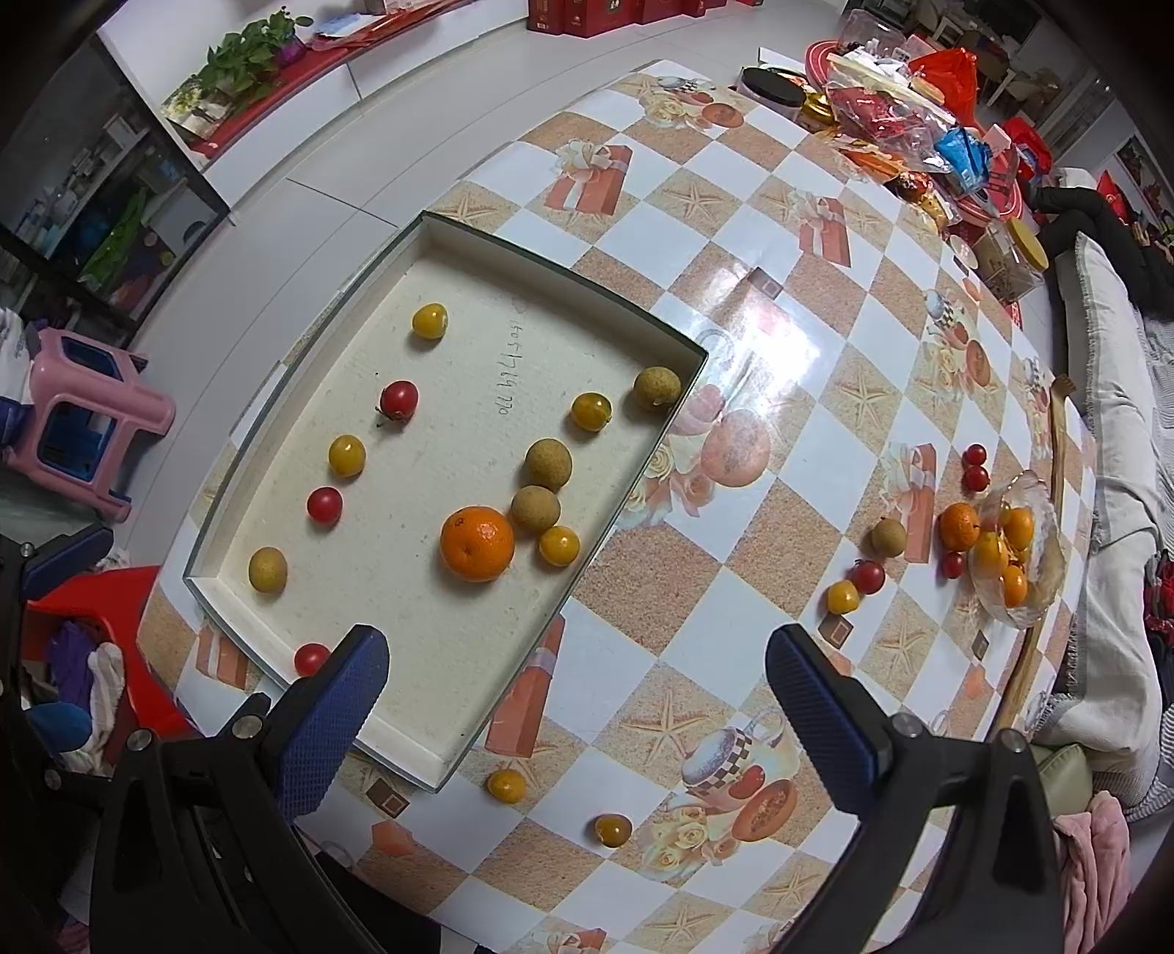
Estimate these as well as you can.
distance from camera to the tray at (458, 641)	241mm
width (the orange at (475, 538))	38mm
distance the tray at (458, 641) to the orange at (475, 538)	68mm
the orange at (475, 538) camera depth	216mm
